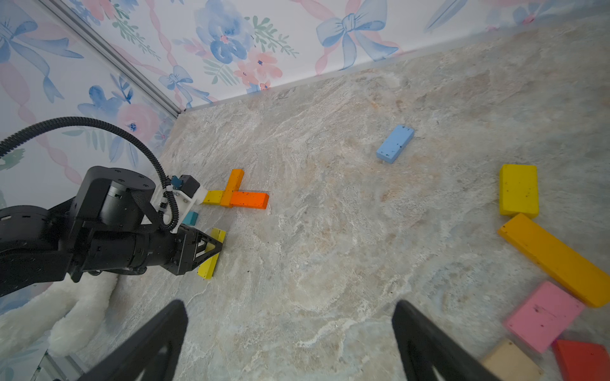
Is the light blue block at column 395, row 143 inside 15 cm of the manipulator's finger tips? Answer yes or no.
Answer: no
